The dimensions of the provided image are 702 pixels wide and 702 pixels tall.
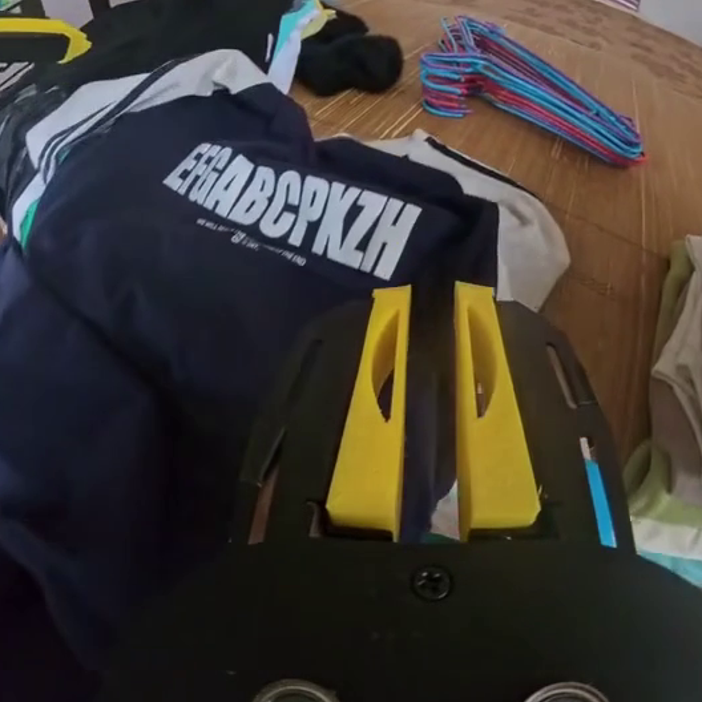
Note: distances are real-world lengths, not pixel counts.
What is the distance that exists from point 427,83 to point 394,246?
350 mm

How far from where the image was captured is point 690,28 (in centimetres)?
89.9

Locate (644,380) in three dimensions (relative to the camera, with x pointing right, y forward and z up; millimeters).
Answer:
(314, 322, -45)

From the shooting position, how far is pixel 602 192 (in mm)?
446

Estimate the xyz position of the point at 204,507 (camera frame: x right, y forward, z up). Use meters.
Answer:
(-0.128, 0.299, -0.133)

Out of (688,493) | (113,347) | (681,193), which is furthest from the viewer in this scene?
(681,193)

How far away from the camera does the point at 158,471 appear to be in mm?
312

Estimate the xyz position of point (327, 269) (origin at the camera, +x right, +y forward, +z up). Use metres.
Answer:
(-0.025, 0.372, 0.082)

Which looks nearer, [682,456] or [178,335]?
[682,456]

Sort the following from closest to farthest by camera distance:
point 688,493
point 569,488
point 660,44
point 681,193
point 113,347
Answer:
point 569,488, point 688,493, point 113,347, point 681,193, point 660,44

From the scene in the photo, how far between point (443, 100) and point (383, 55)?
15.7 centimetres

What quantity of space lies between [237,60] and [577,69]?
0.84 metres

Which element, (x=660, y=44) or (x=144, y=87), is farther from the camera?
(x=660, y=44)

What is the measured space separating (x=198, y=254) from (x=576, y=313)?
0.44 meters

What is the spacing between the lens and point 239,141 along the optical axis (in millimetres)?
468

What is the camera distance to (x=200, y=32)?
519 millimetres

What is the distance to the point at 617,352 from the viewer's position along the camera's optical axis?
340mm

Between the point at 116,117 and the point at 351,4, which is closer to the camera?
the point at 116,117

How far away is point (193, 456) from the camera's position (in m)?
0.32

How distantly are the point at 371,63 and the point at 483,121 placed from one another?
22.8 cm

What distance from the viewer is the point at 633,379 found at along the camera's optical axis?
12.80 inches

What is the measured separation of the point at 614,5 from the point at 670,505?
2.44 meters

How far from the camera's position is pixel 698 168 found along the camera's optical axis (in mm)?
472
